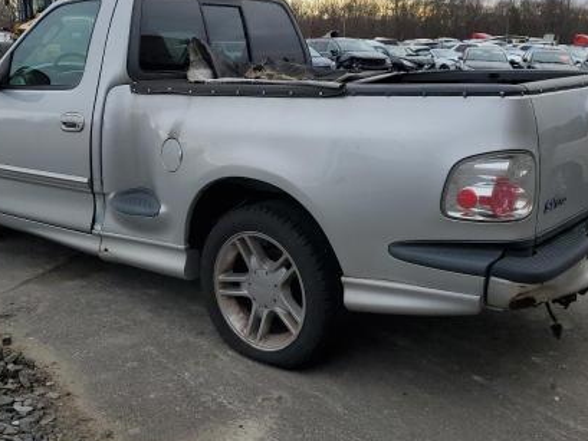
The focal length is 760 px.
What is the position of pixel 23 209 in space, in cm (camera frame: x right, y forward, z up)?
(-183, 508, 8)

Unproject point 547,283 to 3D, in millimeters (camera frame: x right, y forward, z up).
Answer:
(1023, 3084, -255)

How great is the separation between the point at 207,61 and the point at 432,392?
7.69 ft

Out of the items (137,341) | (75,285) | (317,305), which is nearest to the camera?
(317,305)

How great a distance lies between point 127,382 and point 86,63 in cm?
196

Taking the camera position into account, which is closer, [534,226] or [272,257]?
[534,226]

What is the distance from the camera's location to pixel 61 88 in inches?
183

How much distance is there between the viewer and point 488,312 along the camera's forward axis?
15.5ft

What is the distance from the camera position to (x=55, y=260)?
18.6 ft

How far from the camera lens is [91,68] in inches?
176

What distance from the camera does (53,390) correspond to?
3.59 m

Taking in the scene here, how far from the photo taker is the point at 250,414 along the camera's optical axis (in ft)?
11.2

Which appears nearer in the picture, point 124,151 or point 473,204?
point 473,204

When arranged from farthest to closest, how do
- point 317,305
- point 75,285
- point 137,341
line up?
point 75,285
point 137,341
point 317,305

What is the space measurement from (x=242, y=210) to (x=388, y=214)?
885 millimetres

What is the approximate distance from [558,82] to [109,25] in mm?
2579

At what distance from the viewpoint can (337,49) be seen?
28479mm

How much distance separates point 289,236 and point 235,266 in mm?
561

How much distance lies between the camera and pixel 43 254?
5.82 meters

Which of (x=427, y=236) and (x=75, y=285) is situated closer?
(x=427, y=236)

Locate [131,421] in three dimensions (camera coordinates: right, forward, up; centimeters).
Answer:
(-71, 333, -88)

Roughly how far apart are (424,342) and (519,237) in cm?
136

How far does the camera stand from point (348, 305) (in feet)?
11.2
